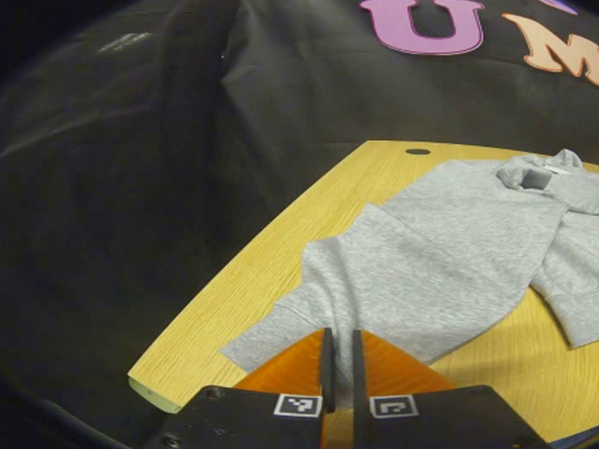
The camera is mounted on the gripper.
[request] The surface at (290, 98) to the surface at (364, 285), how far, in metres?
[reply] 0.679 m
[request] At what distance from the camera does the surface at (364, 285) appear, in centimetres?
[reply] 19.1 cm
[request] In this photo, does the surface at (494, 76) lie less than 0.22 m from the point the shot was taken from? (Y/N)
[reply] N
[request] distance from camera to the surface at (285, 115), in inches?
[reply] 28.6 in
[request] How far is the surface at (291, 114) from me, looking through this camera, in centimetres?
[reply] 71.9 cm
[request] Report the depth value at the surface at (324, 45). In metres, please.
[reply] 0.570 m
